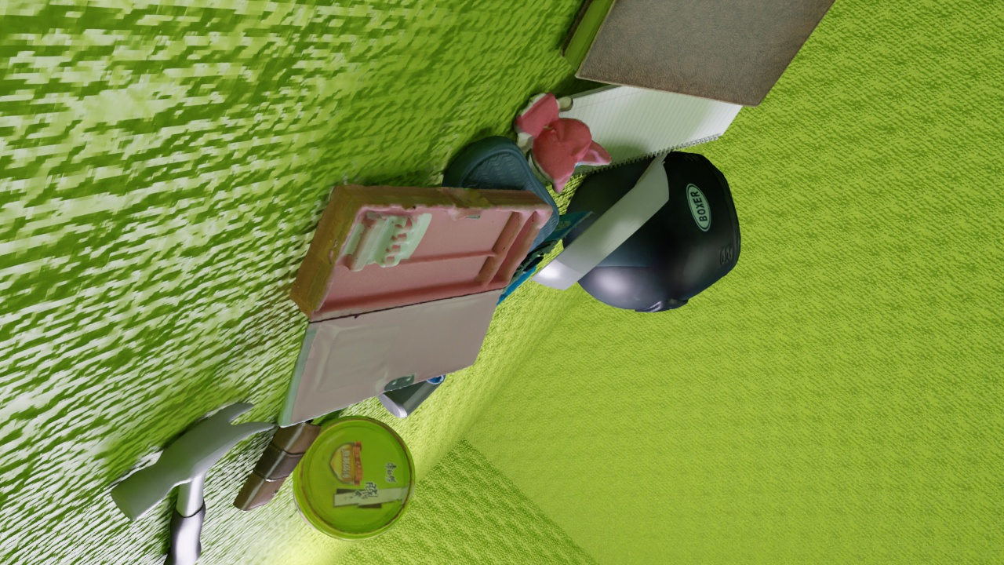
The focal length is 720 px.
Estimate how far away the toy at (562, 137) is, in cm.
64.8
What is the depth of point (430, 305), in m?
0.531
